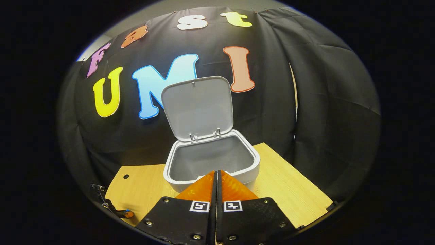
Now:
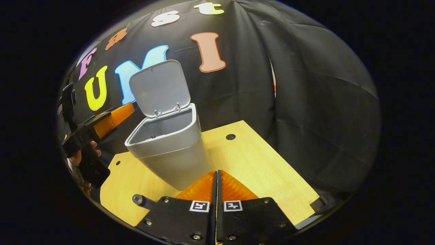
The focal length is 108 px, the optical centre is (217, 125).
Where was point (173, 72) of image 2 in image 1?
[218, 92]
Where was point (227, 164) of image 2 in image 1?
[257, 187]
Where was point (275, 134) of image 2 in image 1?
[292, 154]
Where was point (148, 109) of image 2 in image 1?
[182, 131]
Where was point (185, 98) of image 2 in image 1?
[227, 123]
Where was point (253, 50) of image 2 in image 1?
[280, 72]
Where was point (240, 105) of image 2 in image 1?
[263, 127]
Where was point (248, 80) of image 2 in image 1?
[274, 102]
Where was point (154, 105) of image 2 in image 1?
[189, 128]
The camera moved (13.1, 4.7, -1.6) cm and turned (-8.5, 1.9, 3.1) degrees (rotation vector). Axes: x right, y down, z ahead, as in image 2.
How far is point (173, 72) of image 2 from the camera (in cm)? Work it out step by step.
Match in image 1: (218, 92)
Lens distortion: too large to triangulate
Depth by eye: about 28.5 cm
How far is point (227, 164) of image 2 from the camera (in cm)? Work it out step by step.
Match in image 1: (257, 187)
Lens distortion: too large to triangulate
Depth by eye: about 42.7 cm
